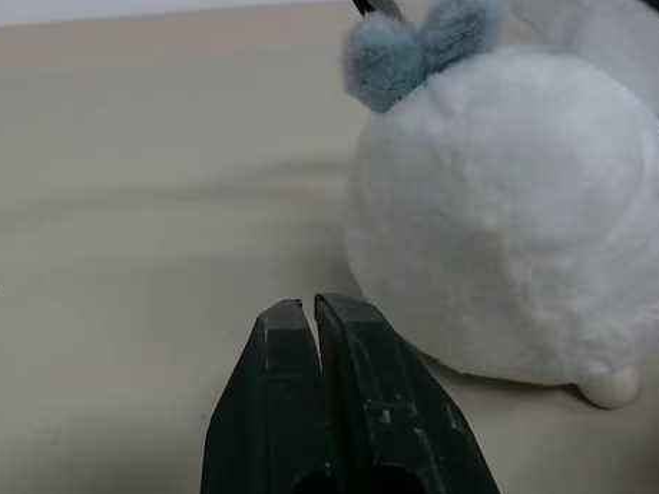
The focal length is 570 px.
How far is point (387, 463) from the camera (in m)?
0.062
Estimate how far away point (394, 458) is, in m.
0.062
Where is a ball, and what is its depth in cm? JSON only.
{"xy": [523, 215], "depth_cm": 11.2}
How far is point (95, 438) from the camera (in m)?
0.122
